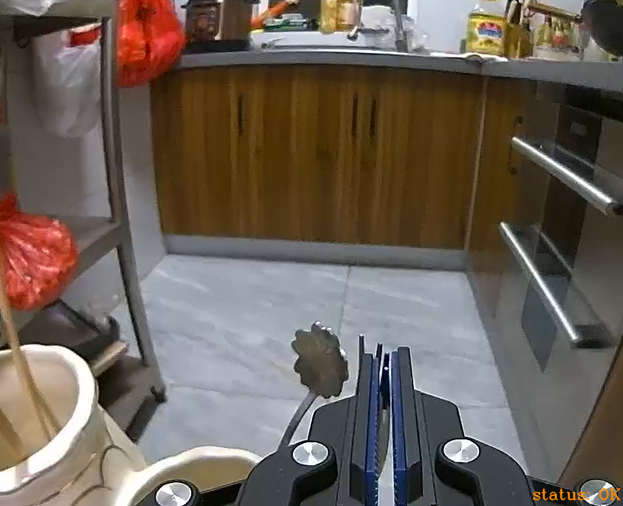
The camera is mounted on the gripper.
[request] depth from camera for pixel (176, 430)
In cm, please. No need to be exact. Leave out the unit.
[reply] 93
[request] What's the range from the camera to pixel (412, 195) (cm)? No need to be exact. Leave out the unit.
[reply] 151
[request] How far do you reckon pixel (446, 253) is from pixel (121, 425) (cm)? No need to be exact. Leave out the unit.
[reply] 124
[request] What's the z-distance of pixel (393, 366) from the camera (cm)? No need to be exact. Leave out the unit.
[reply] 11
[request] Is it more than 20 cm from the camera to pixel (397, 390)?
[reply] No
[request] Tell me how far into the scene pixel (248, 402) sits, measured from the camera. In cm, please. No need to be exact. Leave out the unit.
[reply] 103
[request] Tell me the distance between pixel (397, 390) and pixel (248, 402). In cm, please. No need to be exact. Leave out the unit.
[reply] 100
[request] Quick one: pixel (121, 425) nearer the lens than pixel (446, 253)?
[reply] Yes
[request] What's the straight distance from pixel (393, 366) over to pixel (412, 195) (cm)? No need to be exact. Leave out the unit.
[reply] 146
